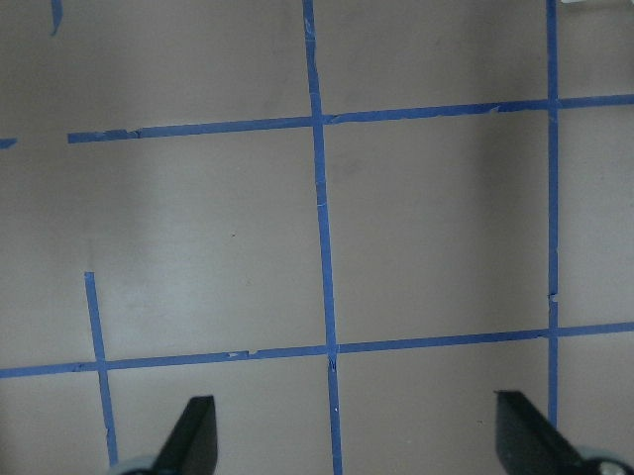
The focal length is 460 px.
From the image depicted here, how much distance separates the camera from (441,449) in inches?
20.12

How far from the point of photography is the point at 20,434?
1.638 ft

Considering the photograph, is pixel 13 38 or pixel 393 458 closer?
pixel 13 38

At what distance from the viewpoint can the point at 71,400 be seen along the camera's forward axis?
19.50 inches

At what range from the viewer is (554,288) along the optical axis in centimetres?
48.9

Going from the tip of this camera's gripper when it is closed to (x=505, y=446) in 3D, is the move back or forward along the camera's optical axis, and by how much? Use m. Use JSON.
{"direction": "back", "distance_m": 0.022}

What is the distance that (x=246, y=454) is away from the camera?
0.507 meters

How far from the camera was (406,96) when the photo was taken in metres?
0.461

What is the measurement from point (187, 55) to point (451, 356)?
41.3 cm

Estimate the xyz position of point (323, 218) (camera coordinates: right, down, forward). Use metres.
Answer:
(0.004, -0.020, 0.476)

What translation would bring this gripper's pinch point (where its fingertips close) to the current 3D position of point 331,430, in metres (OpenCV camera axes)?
(0.002, 0.155, 0.346)

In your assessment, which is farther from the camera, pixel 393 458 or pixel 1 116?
pixel 393 458

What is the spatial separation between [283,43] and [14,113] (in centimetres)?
27.7

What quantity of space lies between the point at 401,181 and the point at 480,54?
146 mm

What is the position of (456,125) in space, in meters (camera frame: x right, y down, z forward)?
(0.138, -0.114, 0.465)

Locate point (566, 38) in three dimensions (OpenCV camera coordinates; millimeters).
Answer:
(246, -199, 456)

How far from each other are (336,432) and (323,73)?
0.381 m

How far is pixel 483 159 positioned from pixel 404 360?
8.94 inches

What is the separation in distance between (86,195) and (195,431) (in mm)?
411

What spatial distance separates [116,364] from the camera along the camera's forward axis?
1.609ft

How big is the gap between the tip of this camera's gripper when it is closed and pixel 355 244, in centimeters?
32.4

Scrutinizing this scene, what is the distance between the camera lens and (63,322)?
484 millimetres

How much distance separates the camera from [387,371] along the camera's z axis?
498 millimetres

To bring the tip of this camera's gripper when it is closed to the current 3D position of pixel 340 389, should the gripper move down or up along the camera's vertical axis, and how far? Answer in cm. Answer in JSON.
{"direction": "down", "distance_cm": 10.7}
